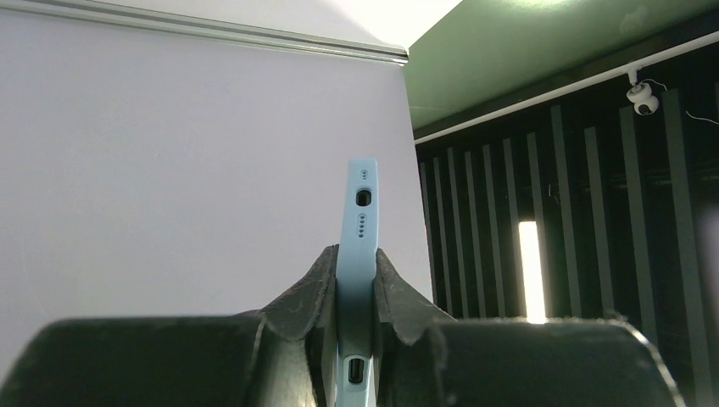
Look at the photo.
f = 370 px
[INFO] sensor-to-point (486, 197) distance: 89.8 inches
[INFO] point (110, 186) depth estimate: 25.5 inches
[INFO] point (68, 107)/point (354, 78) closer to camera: point (68, 107)
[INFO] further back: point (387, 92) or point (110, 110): point (387, 92)
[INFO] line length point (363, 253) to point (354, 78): 33.6 inches
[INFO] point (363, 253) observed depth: 4.7 inches
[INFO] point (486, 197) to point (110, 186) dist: 80.5 inches
